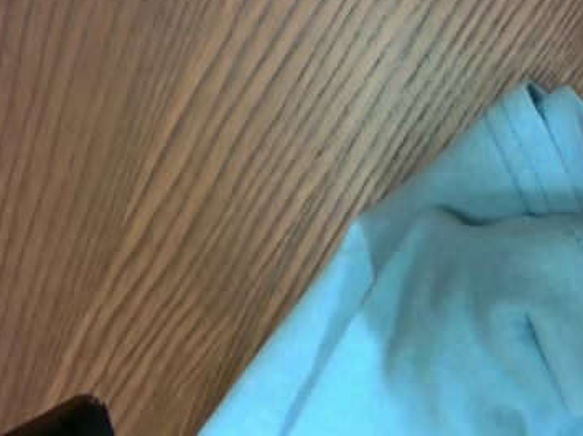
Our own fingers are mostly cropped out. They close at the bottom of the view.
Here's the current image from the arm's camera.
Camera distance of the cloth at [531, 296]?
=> 15.9 cm
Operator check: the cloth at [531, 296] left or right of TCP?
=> right
